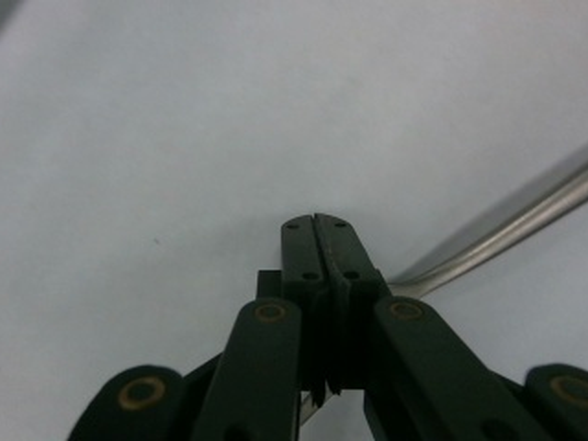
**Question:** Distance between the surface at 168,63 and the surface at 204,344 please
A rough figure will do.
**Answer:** 8 centimetres

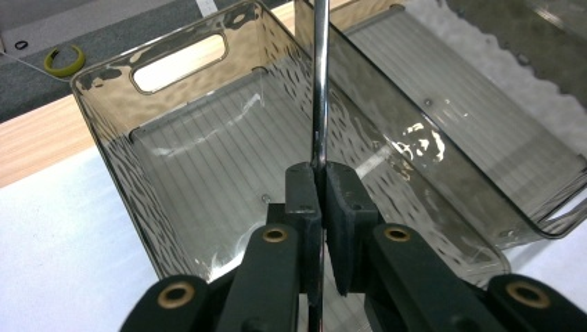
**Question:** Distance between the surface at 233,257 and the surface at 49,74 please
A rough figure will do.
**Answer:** 141 centimetres

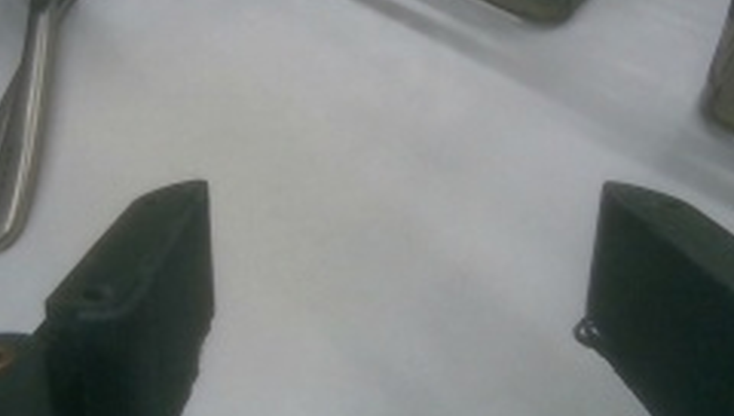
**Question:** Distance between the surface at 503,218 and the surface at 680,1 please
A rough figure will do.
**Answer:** 11 centimetres

